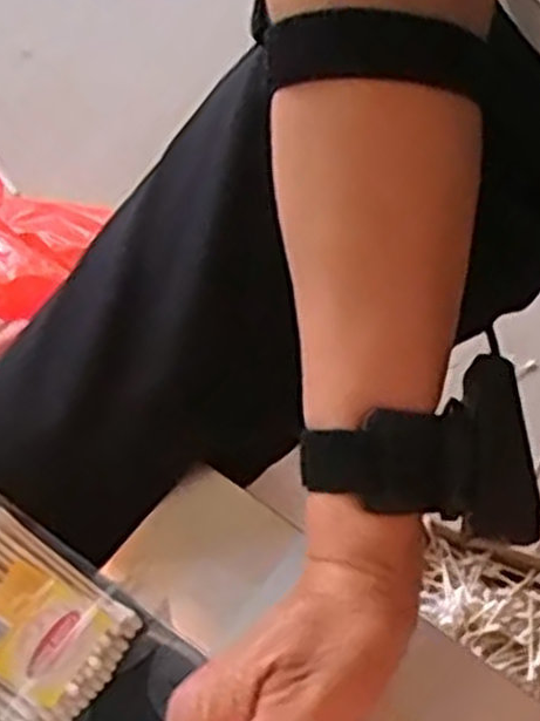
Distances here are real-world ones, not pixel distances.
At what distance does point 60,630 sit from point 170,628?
4.2 cm

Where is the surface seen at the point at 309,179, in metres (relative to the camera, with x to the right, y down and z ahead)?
(0.014, -0.058, 0.312)

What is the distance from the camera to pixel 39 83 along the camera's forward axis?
1.081m

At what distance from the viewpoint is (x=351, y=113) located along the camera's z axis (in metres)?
0.298

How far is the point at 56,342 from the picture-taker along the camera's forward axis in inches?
15.56

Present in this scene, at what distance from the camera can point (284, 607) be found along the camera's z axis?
1.021ft

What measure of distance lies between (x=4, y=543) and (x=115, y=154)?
0.769 metres

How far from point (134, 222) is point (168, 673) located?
0.607 ft

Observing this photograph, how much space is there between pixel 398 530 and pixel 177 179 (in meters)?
0.178

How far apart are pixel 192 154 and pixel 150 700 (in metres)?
0.224

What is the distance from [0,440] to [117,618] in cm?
8.5

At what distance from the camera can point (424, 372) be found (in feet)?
1.047

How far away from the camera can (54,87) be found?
108.2cm

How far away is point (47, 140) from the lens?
3.513 ft

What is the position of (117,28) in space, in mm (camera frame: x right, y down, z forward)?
(-166, -367, 1113)

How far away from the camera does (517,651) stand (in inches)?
28.31

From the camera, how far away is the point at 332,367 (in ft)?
1.039

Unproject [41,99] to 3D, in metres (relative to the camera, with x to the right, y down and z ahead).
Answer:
(-0.243, -0.278, 1.077)
